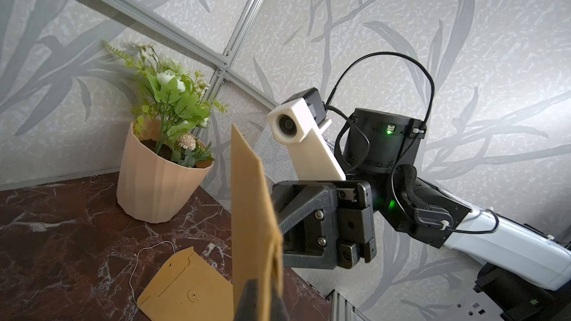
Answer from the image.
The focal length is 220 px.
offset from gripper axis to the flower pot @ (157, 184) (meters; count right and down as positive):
-0.224, 0.150
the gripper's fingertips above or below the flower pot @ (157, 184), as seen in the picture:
below
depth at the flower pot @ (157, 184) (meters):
0.463
